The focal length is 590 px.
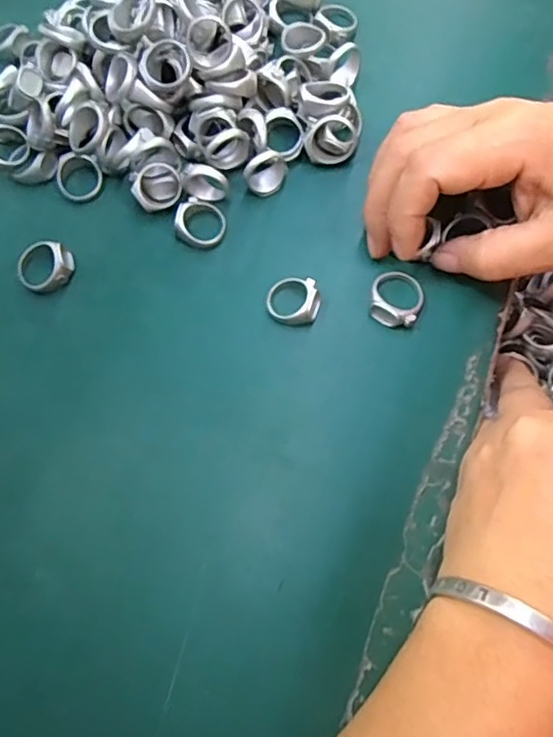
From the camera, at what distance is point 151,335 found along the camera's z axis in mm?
276

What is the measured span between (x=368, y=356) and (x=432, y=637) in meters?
0.120

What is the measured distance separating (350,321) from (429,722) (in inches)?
6.33

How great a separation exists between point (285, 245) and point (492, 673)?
0.652ft

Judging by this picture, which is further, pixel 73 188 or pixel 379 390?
pixel 73 188

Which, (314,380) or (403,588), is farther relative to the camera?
(314,380)

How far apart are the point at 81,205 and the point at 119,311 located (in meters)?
0.064

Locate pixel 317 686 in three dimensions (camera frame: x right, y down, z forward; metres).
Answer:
(0.016, 0.126, 0.234)

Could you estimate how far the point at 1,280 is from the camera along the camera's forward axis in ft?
0.945

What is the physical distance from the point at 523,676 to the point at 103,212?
0.872 feet

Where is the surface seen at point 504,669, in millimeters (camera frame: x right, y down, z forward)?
(70, 92, 180)

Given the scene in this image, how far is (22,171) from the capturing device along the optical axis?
0.988 ft

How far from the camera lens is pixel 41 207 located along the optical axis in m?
0.300

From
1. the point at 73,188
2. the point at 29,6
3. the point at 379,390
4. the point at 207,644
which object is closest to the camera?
the point at 207,644

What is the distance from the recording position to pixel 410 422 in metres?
0.260

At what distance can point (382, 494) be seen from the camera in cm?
25.2

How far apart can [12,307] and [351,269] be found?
164mm

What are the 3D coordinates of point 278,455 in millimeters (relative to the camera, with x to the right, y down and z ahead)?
(1, 38, 258)

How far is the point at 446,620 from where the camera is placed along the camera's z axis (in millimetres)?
197

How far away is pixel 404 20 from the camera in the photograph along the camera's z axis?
329 millimetres

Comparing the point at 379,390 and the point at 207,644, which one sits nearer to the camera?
the point at 207,644

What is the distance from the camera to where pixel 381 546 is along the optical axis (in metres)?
0.246

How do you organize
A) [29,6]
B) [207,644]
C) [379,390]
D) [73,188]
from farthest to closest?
[29,6] > [73,188] > [379,390] > [207,644]
